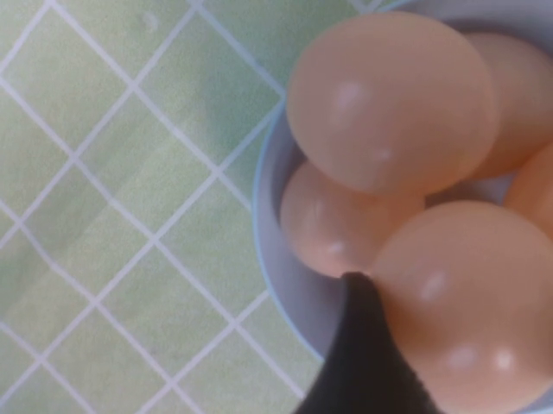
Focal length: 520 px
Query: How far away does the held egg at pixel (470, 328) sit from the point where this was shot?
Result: Around 10.0 cm
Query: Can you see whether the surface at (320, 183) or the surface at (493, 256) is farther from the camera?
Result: The surface at (320, 183)
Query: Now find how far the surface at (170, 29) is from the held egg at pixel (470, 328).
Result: Around 16.2 cm
